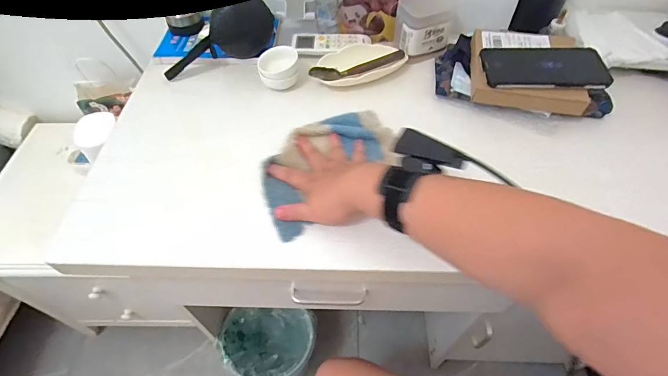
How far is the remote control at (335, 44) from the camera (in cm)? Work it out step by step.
Opposite edges: (291, 43), (371, 43)
Physical size across the line of sight ~ 13.3 cm
Apparent size = 371 - 291 = 80 px
Focal length ~ 370 px
Distance = focal length * physical size / apparent size = 370 * 13.3 / 80 = 61.5 cm
